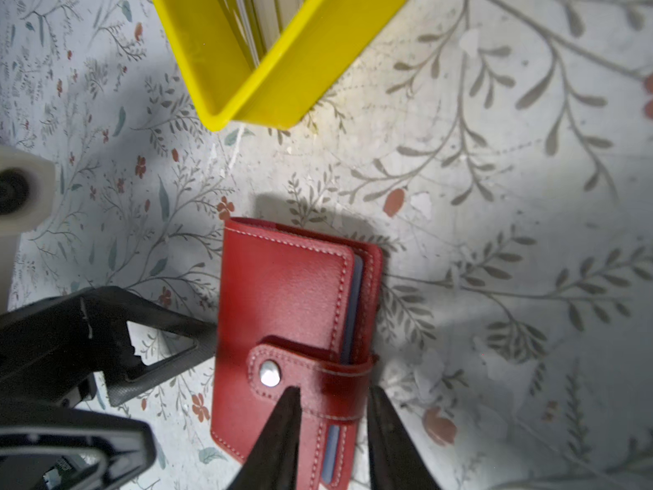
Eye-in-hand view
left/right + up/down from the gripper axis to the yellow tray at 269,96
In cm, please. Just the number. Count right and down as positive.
-2.5, -8.8
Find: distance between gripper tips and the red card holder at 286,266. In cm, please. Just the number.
4.9
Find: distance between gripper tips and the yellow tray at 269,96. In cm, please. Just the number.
10.4
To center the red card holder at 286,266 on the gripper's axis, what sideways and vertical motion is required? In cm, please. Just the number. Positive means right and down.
-2.0, -3.2
